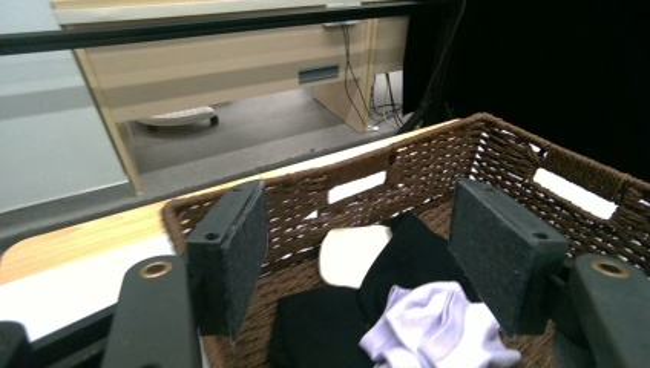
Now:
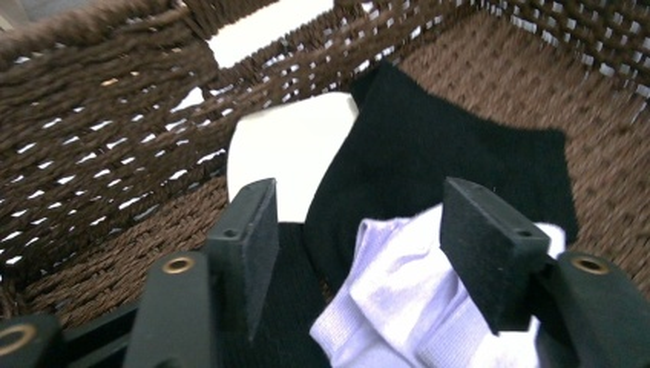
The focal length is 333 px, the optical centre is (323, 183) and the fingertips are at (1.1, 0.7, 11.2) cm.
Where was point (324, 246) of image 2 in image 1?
[369, 302]
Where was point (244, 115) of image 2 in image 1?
[332, 228]
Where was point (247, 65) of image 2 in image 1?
[340, 204]
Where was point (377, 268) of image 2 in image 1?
[400, 305]
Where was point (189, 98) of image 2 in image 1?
[311, 214]
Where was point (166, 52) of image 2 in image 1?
[311, 193]
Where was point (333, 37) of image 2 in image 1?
[382, 197]
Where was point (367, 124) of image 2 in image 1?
[397, 240]
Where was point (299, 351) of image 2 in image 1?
[352, 355]
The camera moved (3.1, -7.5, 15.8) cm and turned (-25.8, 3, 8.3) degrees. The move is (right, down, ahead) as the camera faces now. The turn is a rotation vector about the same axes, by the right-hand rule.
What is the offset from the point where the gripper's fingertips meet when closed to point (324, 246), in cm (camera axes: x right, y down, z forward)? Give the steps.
In image 1: (369, 302)
Lens distortion: small
Corrected for the turn = (369, 302) rotated by (25.8, -3, -8.3) degrees = (354, 141)
Parallax in y = 141 - 246 = -105 px
Pixels from centre = 141 - 183 = -42 px
Depth = (focal length · move down - pixels from centre · move ahead) / parallax = (333 · (-7.5) - (-42) · 15.8) / (-105) = (-2497.5 - (-663.6)) / (-105) = -1833.9 / (-105) = 17.5 cm
Right of the camera = (x - centre x) · depth / focal length = (324 - 323) · 17.5 / 333 = 0.1 cm
Down from the camera = (y - centre y) · depth / focal length = (246 - 183) · 17.5 / 333 = 3.3 cm
From the fingertips = (right, down, depth) - fingertips = (0.1, 3.3, 17.5) - (1.1, 0.7, 11.2) = (-1.0, 2.6, 6.3) cm
Would closing now pinch that exact spot? no
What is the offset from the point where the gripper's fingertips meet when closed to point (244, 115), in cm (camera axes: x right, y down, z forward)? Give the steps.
In image 1: (332, 228)
Lens distortion: small
Corrected for the turn = (332, 228) rotated by (25.8, -3, -8.3) degrees = (310, 74)
Parallax in x = 310 - 244 = 66 px
Pixels from centre = 310 - 323 = -13 px
Depth = (focal length · move right - pixels from centre · move ahead) / parallax = (333 · 3.1 - (-13) · 15.8) / 66 = (1032.3 - (-205.4)) / 66 = 1237.7 / 66 = 18.8 cm
Right of the camera = (x - centre x) · depth / focal length = (244 - 323) · 18.8 / 333 = -4.5 cm
Down from the camera = (y - centre y) · depth / focal length = (115 - 183) · 18.8 / 333 = -3.8 cm
From the fingertips = (right, down, depth) - fingertips = (-4.5, -3.8, 18.8) - (1.1, 0.7, 11.2) = (-5.6, -4.5, 7.6) cm
Would closing now pinch that exact spot? no
